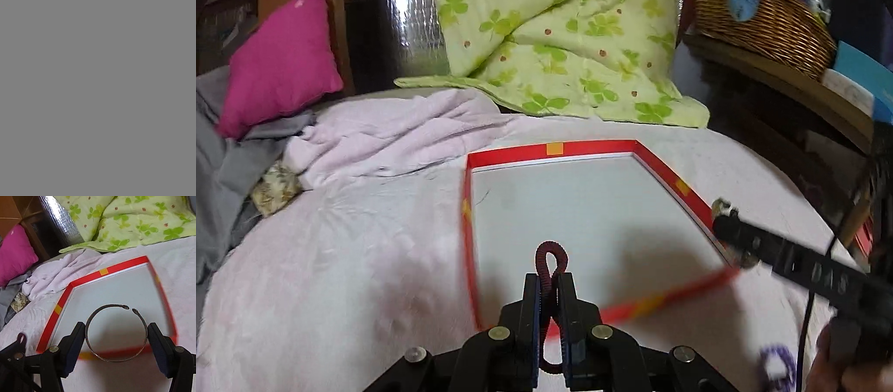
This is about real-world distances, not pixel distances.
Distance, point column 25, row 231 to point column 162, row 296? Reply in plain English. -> Approximately 37.3 in.
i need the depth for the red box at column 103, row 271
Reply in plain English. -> I'd say 15.2 in.
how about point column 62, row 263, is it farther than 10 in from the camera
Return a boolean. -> True
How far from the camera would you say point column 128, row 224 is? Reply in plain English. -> Roughly 23.0 in.
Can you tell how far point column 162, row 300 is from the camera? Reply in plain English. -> Its depth is about 8.6 in.
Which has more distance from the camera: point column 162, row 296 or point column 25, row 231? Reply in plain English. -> Farther: point column 25, row 231
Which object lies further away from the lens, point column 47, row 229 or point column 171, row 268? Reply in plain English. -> My answer is point column 47, row 229.
